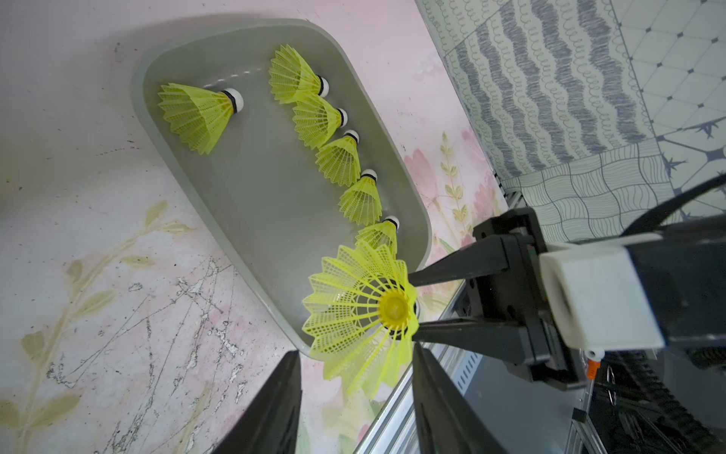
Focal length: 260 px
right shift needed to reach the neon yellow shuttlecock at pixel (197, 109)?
no
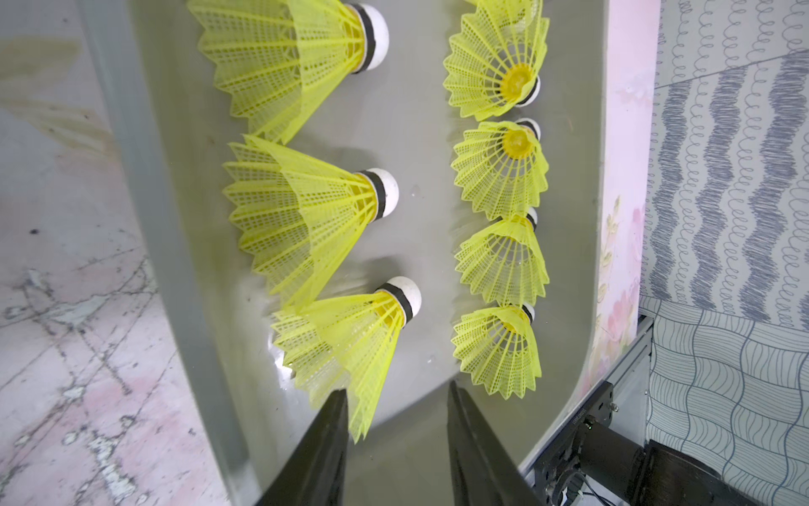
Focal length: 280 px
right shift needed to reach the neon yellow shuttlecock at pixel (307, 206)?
no
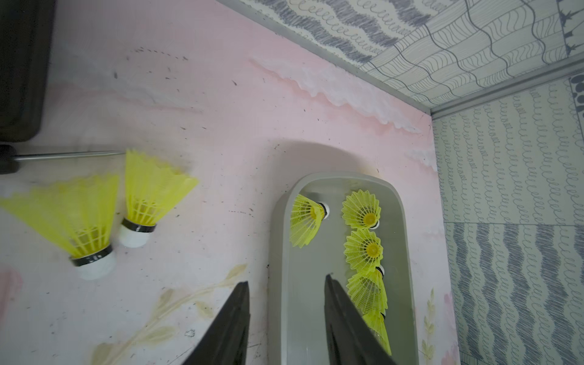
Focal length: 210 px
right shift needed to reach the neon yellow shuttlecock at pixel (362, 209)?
yes
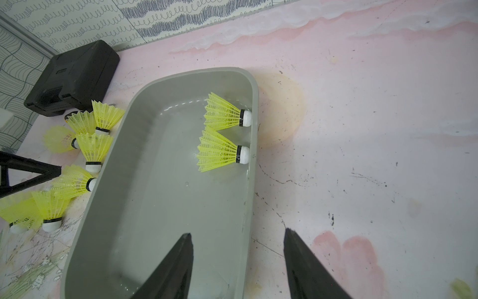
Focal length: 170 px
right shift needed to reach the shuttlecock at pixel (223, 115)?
no
